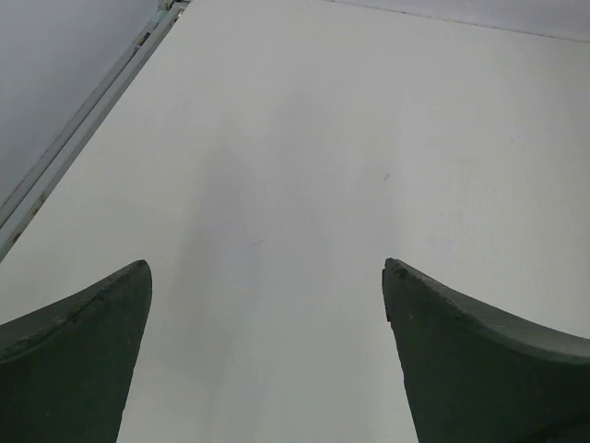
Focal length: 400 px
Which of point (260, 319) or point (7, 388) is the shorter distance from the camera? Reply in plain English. Point (7, 388) is closer to the camera.
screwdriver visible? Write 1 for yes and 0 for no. 0
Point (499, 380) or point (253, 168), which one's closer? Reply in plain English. Point (499, 380) is closer.
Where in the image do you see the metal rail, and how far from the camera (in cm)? (34, 189), 30.4 cm
